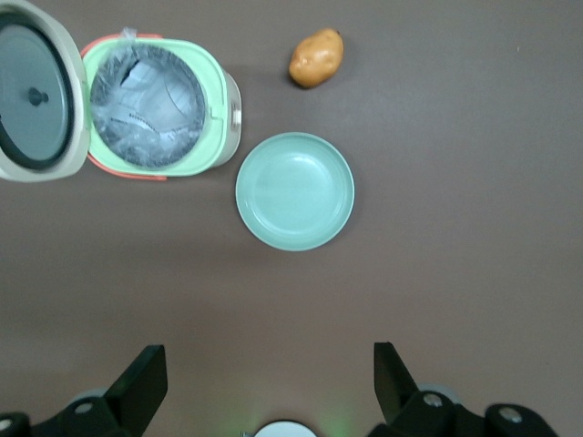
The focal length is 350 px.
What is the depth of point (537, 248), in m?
0.610
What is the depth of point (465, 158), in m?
0.585
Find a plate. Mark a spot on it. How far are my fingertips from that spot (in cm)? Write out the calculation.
Where the fingertips would meet: at (273, 339), depth ≈ 15.5 cm
Plate: at (294, 190), depth ≈ 60.4 cm
Forward = object depth − fingertip depth = 60.4 − 15.5 = 44.9 cm
Right of the fingertips ≈ 0.8 cm
Down from the fingertips ≈ -10.2 cm
Total distance = √(forward² + right² + down²) = √(44.9² + 0.8² + (-10.2)²) = 46.1 cm
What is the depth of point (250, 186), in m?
0.600
